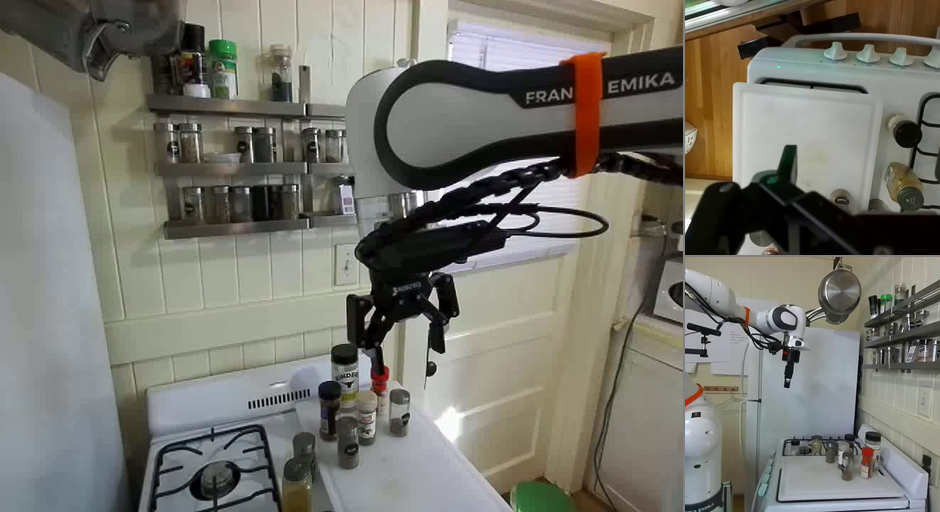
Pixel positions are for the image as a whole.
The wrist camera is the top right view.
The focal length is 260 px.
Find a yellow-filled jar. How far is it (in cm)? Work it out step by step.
Pixel: (902, 186)
Opposite edges: (889, 195), (918, 177)
Apparent size = √((918 − 889)² + (195 − 177)²) = 34 px
True size ≈ 6.0 cm
Depth = focal length × true size ÷ apparent size = 260 × 6.0 ÷ 34 = 45.9 cm
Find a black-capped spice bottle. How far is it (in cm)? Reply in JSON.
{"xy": [905, 131], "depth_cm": 46.2}
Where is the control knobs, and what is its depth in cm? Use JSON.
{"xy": [901, 57], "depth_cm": 52.9}
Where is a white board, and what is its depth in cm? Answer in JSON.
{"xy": [800, 123], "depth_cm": 50.0}
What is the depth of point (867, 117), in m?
0.49
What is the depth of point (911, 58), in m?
0.54
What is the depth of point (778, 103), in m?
0.49
